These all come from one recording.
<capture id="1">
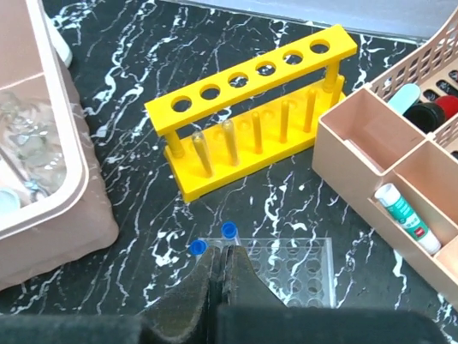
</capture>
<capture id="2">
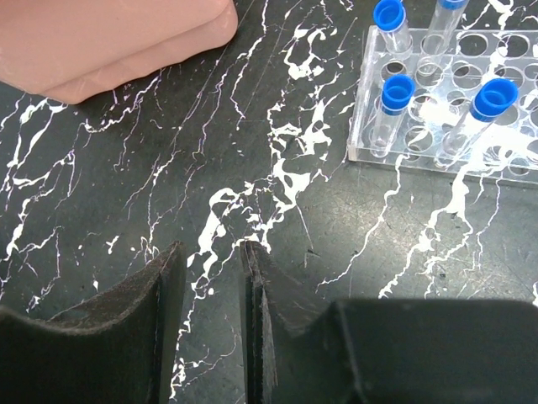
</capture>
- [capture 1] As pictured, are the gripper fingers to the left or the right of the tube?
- Left.
